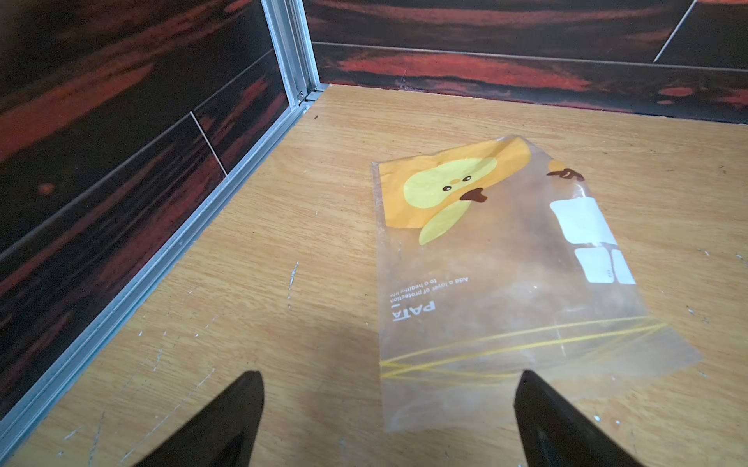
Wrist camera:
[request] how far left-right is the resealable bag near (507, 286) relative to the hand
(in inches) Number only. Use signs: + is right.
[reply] 3.5
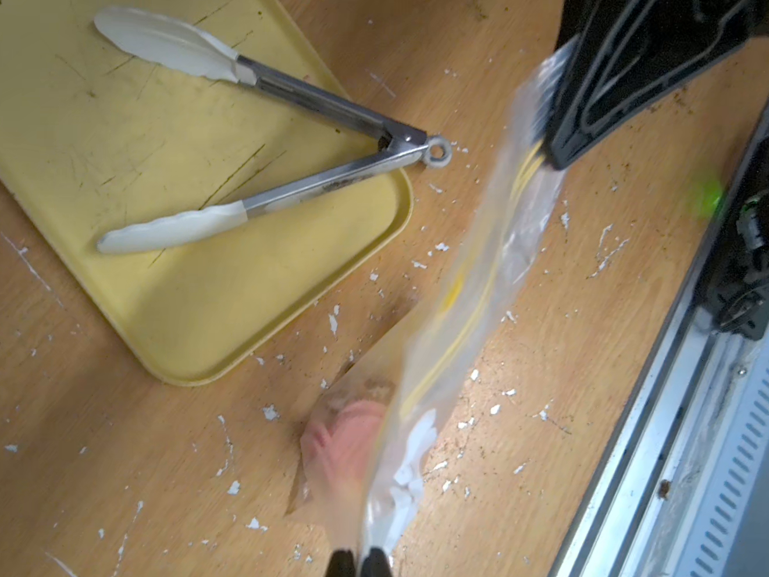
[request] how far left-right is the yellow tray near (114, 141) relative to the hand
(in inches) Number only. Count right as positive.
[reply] -6.3
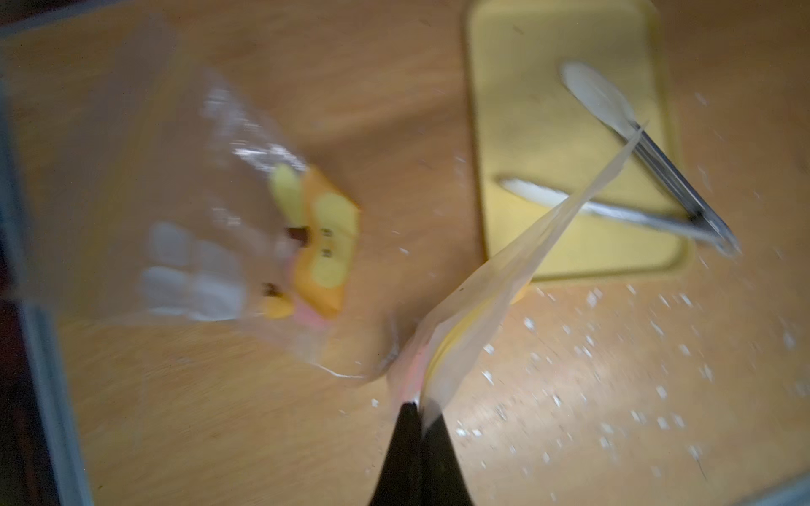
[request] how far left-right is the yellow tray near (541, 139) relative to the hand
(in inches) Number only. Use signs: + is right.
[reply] 5.7
